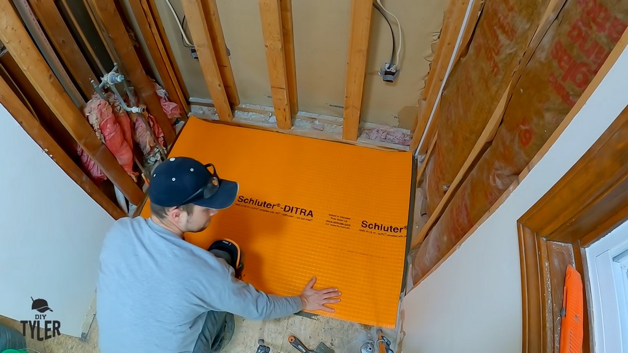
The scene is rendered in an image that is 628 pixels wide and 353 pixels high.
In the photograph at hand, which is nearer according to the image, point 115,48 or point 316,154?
point 115,48

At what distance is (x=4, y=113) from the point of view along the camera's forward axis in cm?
128

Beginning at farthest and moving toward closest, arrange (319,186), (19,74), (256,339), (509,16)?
(319,186) → (256,339) → (19,74) → (509,16)

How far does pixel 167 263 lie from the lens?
115cm

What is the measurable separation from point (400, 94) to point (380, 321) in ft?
3.56

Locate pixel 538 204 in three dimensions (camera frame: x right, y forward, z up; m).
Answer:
(0.40, 0.74, -0.05)

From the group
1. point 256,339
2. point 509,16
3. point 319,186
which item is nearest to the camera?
point 509,16

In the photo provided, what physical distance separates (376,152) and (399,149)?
14 centimetres

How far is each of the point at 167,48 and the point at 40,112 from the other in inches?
29.8

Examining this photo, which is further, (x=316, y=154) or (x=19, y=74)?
(x=316, y=154)

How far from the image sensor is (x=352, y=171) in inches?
85.1

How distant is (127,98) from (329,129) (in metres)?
1.05

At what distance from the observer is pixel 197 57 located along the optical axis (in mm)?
2156

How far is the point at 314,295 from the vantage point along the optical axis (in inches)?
69.5

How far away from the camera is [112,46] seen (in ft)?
5.90

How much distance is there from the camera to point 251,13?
74.1 inches

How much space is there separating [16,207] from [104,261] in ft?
1.40

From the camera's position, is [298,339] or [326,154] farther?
[326,154]

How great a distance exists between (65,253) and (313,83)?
4.49 feet

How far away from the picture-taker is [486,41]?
1233mm

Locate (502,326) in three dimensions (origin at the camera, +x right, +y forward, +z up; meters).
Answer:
(0.38, 0.84, -0.31)

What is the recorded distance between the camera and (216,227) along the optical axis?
77.3 inches

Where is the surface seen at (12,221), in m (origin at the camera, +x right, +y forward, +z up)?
(-0.98, 1.35, -0.15)
